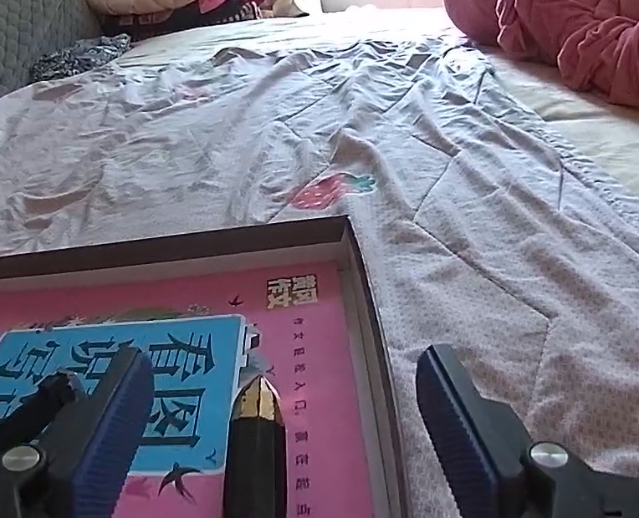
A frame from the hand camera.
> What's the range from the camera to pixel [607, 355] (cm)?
That's 23.1 cm.
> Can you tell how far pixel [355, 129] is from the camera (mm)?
540 mm, roughly.
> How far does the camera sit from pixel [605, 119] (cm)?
I'd estimate 55.8 cm.
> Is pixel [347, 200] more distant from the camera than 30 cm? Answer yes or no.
Yes
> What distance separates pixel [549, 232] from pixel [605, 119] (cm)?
I'd say 33.7 cm.
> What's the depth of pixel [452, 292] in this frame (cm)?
It's roughly 30.4 cm from the lens.
